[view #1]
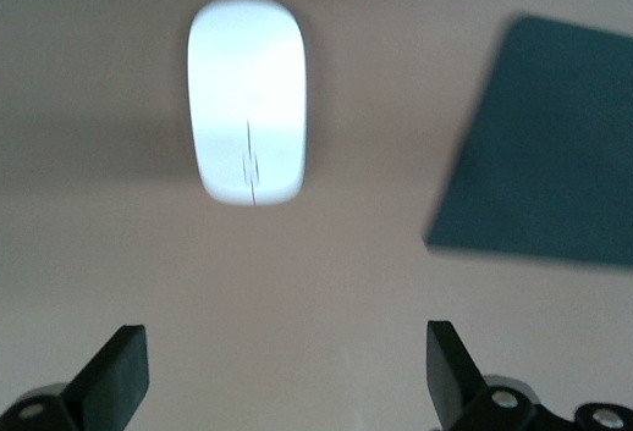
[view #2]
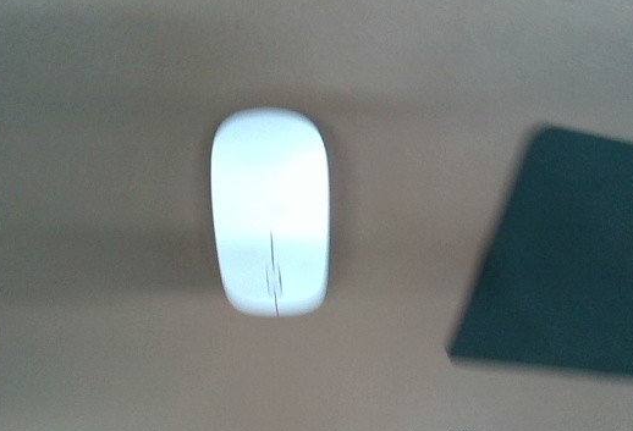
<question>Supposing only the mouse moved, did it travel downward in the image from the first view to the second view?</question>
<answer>yes</answer>
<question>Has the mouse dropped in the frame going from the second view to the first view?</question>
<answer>no</answer>
